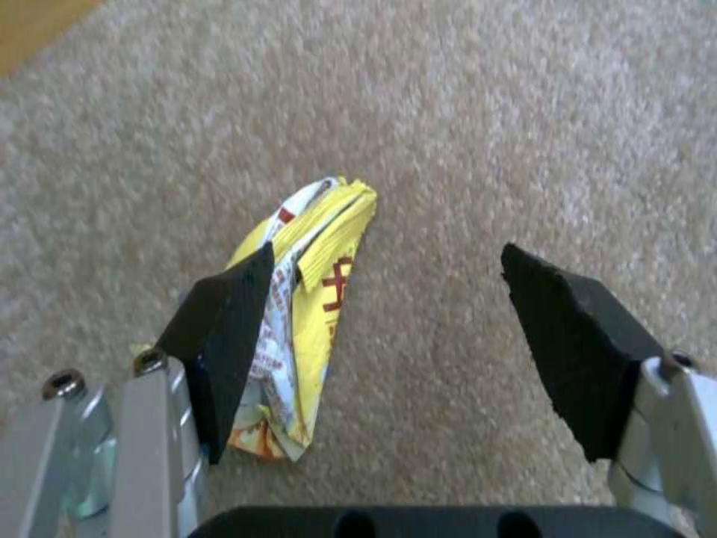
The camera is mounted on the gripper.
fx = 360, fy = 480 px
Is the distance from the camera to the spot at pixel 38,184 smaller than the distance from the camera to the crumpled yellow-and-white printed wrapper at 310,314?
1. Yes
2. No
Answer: 2. No
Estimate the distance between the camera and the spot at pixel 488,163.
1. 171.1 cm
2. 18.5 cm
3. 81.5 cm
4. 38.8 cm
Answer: 2. 18.5 cm
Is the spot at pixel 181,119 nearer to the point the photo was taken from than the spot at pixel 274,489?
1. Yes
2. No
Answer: 2. No
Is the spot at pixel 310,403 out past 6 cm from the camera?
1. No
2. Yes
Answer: 2. Yes
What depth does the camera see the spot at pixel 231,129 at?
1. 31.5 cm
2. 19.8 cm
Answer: 2. 19.8 cm
